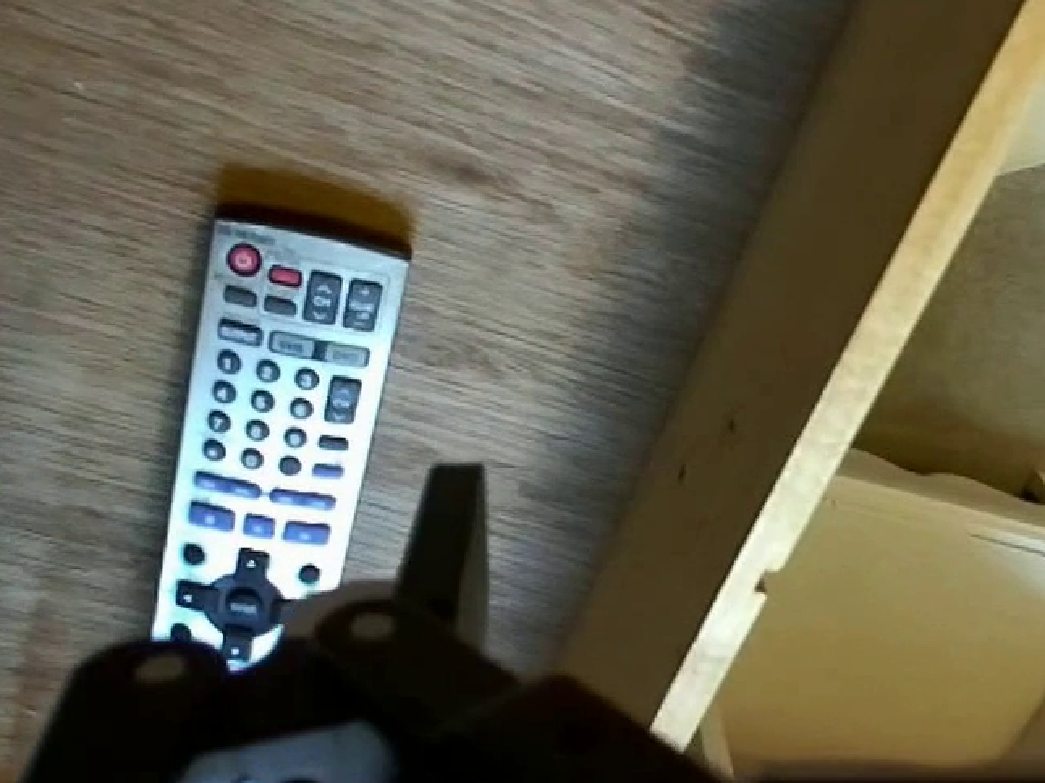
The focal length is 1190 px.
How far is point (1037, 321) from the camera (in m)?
0.998
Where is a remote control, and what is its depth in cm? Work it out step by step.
Pixel: (301, 274)
Edges: (182, 425), (366, 460)
Span in pixels = √((366 − 182)² + (460 − 425)²) = 187 px
True span ≈ 5.0 cm
Depth = focal length × true span ÷ span in pixels = 1190 × 5.0 ÷ 187 = 31.8 cm
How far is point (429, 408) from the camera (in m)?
0.336
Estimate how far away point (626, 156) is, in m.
0.306
